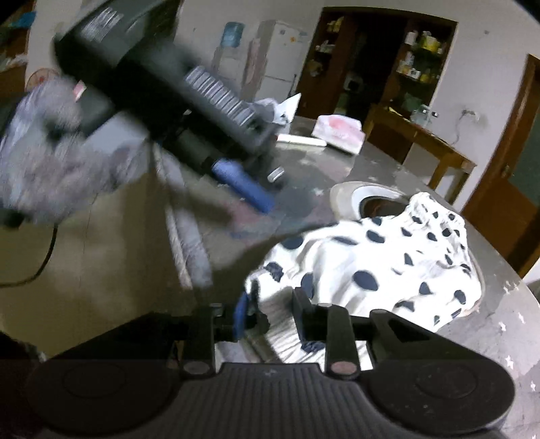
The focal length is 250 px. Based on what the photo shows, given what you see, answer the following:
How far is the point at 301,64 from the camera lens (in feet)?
11.070

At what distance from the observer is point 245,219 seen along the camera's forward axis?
0.894 feet

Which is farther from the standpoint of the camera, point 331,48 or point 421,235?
point 331,48

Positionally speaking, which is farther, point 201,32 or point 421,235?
point 201,32

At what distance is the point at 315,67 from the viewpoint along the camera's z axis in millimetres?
3351

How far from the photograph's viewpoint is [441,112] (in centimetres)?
182.7

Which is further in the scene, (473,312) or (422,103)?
(422,103)

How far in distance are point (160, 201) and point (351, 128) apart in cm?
48.0

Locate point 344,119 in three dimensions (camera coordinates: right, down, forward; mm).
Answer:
(181, -283, 554)

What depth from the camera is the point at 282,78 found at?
10.076 ft

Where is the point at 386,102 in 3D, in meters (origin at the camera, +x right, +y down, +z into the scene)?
(1.388, -1.575, 2.470)

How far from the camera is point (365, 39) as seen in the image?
111.38 inches

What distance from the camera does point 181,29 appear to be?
247.6 centimetres

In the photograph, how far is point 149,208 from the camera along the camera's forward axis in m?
0.248

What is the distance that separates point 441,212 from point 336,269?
39.3cm

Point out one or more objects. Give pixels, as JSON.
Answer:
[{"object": "garment", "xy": [371, 260]}]

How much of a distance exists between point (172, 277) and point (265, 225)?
0.388ft

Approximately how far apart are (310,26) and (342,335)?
4536mm
